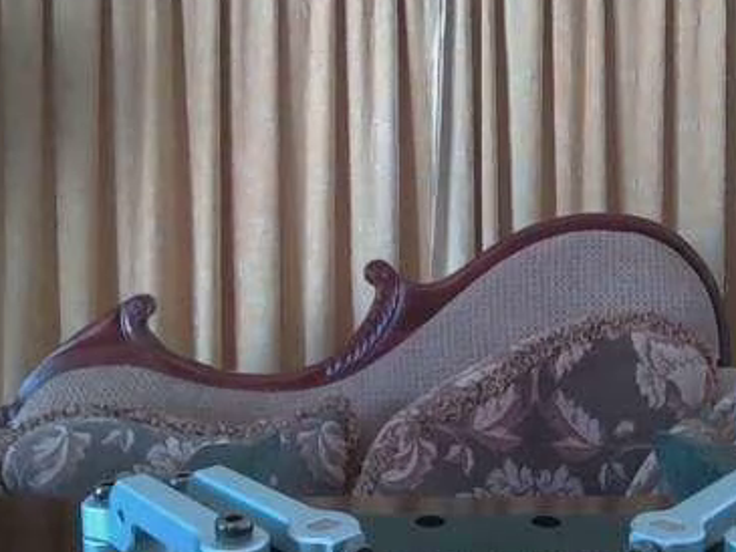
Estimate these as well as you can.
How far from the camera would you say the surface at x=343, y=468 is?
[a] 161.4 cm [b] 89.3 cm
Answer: a
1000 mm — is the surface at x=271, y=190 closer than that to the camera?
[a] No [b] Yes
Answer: a
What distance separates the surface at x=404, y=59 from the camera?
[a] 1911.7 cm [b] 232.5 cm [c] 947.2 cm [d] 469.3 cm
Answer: b
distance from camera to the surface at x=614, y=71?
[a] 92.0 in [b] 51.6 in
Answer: a
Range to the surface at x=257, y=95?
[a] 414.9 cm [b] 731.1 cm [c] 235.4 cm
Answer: c
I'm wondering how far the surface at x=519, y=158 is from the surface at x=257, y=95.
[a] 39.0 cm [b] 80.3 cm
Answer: b
